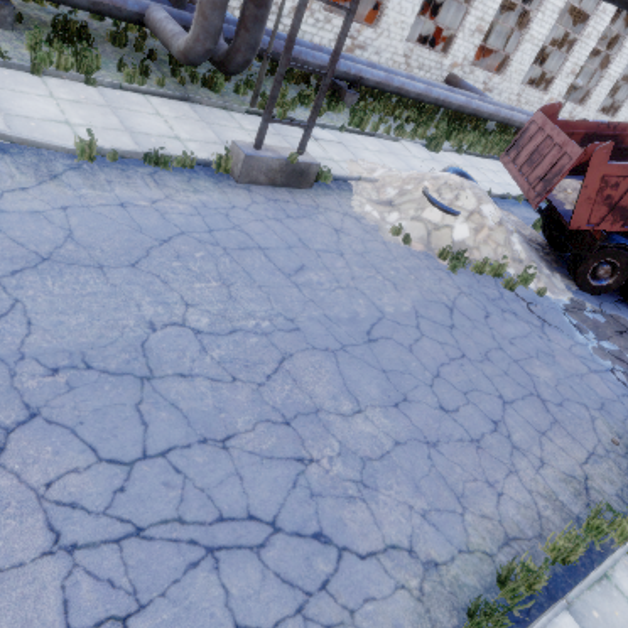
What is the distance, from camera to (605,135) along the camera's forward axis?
43.5ft

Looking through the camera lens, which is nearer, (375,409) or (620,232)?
(375,409)

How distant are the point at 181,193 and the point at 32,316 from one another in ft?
13.0

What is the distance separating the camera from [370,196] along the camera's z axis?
1221cm

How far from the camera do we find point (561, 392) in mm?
8631

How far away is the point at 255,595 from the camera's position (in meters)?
4.33

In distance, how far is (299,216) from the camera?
400 inches

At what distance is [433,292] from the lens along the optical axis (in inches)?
384

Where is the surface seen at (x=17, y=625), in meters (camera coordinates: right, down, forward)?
(-1.97, 2.09, 3.65)

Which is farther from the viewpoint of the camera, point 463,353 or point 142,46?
point 142,46

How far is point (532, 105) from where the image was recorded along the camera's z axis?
99.1 feet

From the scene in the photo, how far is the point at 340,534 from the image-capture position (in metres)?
5.05

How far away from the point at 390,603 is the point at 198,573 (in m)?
1.72

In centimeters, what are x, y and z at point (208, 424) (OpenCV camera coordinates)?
(-106, 114, 555)

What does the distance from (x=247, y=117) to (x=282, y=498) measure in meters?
10.6

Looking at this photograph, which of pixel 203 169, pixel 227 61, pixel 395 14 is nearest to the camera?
pixel 203 169

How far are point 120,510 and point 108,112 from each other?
8524 mm

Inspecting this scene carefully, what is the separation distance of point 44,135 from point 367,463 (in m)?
7.34

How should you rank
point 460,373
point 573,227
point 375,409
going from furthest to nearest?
point 573,227 > point 460,373 > point 375,409

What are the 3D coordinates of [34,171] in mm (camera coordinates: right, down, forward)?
(-3994, -2033, 8103)

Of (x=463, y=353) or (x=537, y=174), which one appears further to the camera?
(x=537, y=174)

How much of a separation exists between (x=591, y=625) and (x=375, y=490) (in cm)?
255

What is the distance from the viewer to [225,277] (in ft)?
25.4
